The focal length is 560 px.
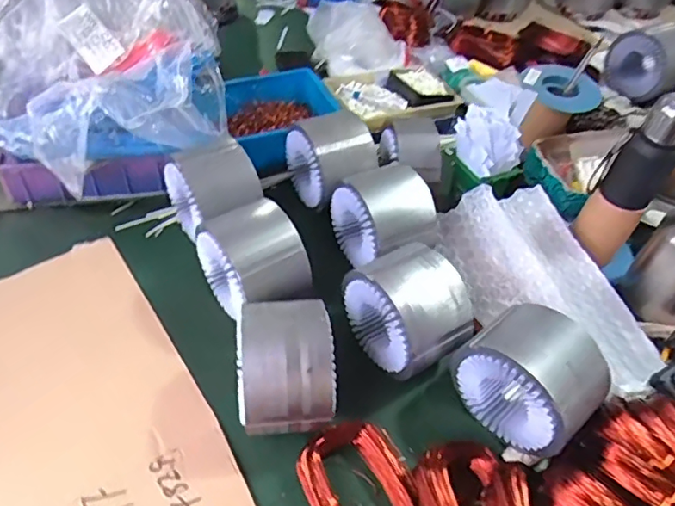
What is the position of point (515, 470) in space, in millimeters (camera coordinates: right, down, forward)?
(206, 252, 652)

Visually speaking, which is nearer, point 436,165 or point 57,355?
point 57,355

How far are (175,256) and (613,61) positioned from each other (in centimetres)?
121.5

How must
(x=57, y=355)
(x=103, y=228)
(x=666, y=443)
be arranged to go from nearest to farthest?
(x=666, y=443) < (x=57, y=355) < (x=103, y=228)

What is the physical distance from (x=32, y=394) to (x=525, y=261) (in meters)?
0.712

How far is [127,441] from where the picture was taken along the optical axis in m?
0.690

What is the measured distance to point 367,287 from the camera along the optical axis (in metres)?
0.720

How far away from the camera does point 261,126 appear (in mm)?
1109

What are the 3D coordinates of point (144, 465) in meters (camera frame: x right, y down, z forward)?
(-0.235, 0.259, 0.668)

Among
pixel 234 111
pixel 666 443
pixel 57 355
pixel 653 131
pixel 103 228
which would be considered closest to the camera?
pixel 666 443

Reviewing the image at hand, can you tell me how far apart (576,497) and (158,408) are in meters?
0.509

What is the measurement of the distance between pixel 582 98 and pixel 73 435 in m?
1.043

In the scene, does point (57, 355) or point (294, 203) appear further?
point (294, 203)

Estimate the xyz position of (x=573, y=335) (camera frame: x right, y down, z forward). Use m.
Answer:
(0.279, 0.097, 0.666)

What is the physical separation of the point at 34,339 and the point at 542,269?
74.7 centimetres

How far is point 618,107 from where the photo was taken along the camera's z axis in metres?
1.238

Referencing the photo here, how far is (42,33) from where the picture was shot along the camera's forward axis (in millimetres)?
917

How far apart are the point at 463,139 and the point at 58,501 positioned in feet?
2.505

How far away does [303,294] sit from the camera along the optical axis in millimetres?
765

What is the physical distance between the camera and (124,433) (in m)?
0.698

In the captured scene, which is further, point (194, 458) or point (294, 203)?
point (294, 203)

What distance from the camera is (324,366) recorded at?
2.055 feet

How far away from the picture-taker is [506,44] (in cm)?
145.9
